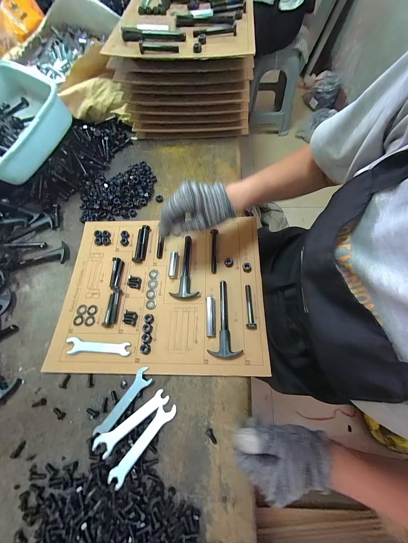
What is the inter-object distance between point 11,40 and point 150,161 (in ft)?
2.20

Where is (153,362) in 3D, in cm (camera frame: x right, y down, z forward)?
(-8.4, 15.1, 33.0)

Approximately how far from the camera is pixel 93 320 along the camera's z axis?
369mm

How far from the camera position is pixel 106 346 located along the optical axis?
0.34 meters

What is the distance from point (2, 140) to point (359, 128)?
2.347 ft

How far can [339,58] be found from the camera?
1.59 meters

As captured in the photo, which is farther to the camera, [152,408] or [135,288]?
[135,288]

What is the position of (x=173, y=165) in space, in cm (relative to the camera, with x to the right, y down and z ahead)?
(-7.7, -27.4, 49.7)

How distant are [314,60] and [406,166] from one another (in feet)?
8.52

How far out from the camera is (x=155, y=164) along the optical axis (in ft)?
1.64

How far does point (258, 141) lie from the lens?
1.70 m

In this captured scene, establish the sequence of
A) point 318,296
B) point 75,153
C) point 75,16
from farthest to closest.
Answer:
point 75,16 > point 75,153 > point 318,296

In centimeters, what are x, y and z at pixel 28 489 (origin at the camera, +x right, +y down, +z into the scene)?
(-25.2, 31.2, 29.3)

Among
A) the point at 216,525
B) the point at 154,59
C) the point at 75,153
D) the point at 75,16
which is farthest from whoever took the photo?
the point at 75,16

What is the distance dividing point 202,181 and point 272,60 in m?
1.50

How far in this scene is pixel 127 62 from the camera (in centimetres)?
38.6

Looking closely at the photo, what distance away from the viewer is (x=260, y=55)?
118.1 centimetres

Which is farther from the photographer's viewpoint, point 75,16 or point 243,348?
point 75,16

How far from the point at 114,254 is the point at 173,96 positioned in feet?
1.28

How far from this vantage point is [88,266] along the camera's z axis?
0.41 m

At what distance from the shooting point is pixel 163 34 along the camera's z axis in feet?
1.29

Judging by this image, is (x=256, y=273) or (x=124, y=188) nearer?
(x=256, y=273)

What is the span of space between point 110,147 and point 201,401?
640 mm
